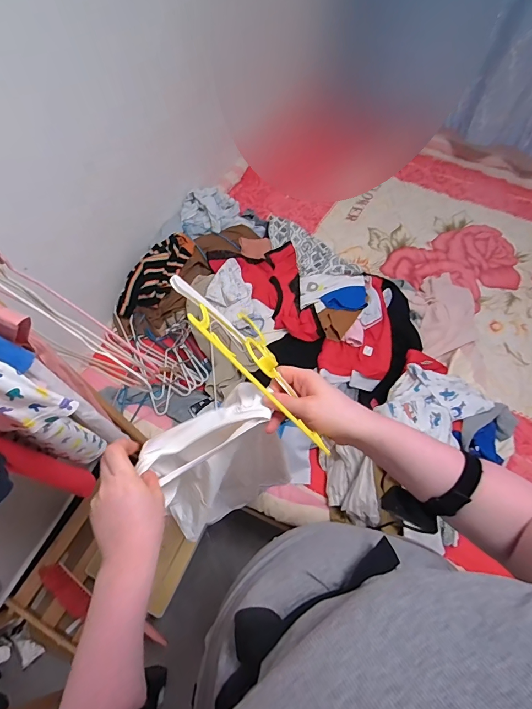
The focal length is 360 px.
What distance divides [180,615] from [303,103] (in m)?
2.005

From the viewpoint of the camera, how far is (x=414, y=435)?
0.394m

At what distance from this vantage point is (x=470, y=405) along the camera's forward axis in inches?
36.17

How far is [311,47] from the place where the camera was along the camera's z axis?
4.574ft

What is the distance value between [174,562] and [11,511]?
0.565 m

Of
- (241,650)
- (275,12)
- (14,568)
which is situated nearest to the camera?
(241,650)

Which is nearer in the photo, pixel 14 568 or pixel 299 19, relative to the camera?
pixel 14 568

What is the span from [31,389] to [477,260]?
5.040 ft

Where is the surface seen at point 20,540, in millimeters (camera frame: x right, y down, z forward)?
(-811, 613, 1194)

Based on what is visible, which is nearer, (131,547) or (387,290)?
(131,547)

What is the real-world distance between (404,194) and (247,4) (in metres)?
0.889

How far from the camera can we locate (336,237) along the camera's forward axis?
1.486 metres

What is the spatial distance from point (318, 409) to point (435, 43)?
166.1 cm

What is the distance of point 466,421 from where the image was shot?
2.958ft

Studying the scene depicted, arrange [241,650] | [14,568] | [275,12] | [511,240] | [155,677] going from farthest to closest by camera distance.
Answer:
[511,240] → [275,12] → [14,568] → [155,677] → [241,650]

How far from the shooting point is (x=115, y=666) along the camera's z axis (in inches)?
12.23

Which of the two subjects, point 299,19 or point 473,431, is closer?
point 473,431

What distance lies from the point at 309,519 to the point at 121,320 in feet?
2.646

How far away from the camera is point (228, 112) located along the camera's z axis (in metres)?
1.428

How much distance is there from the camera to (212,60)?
1281 millimetres

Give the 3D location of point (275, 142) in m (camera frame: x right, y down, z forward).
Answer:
(0.039, -0.916, 1.562)

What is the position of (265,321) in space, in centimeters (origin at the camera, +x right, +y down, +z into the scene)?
(-0.3, -10.2, 111.1)

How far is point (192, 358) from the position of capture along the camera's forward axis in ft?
3.610
